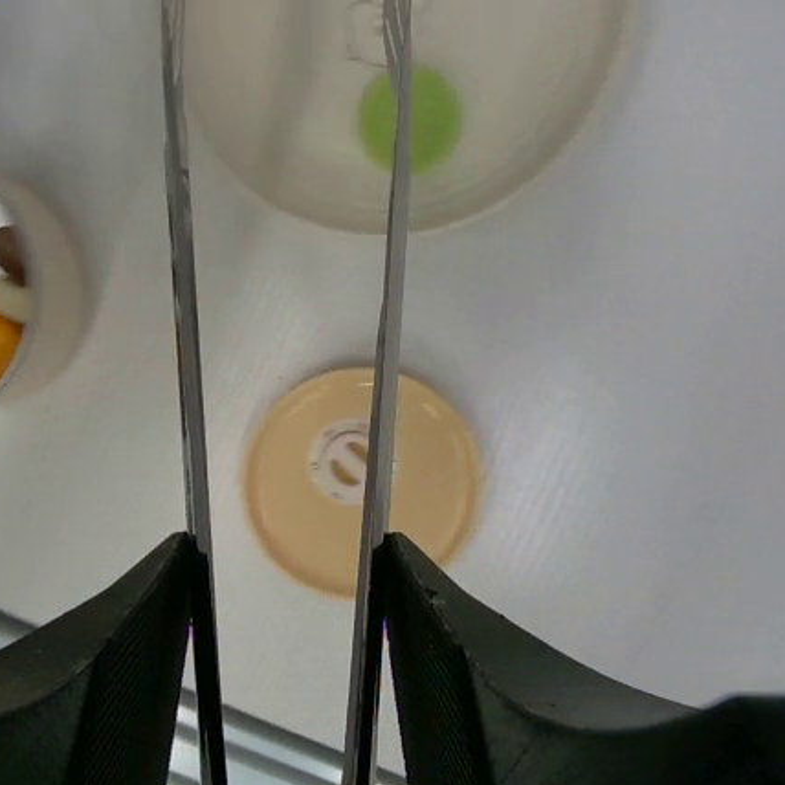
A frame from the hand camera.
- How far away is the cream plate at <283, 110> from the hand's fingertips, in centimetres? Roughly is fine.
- 25 centimetres.
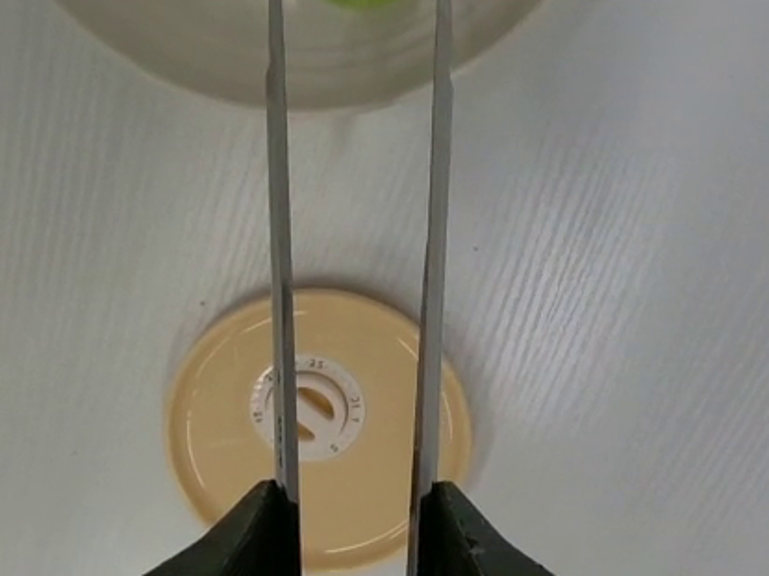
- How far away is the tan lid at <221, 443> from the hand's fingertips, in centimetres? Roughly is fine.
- 14 centimetres.
